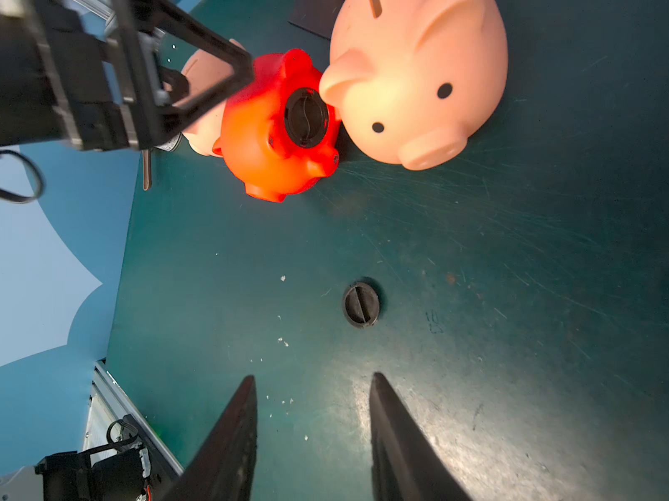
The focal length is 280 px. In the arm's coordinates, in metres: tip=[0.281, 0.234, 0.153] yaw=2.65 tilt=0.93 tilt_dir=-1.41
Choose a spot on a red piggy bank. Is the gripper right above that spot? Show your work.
Red piggy bank: at (279, 129)
Spot straight below the gripper: (433, 349)
Offset right in the image ≈ -0.077 m
Offset up in the image ≈ 0.155 m
Image right, in the arm's axes = (cos(yaw), sin(yaw)) = (cos(2.65), sin(2.65)) = (-0.882, 0.472)
Image up, in the arm's axes = (-sin(yaw), cos(yaw)) = (-0.472, -0.882)
Move = offset right × image right + offset up × image up = -0.077 × (-0.882, 0.472) + 0.155 × (-0.472, -0.882) = (-0.005, -0.173) m
Target = tip + move = (0.281, 0.234) + (-0.005, -0.173) = (0.276, 0.061) m
Distance to move = √((-0.005)² + (-0.173)²) = 0.173 m
Lined up (within 0.02 m)? 0.173 ≥ 0.02, so no
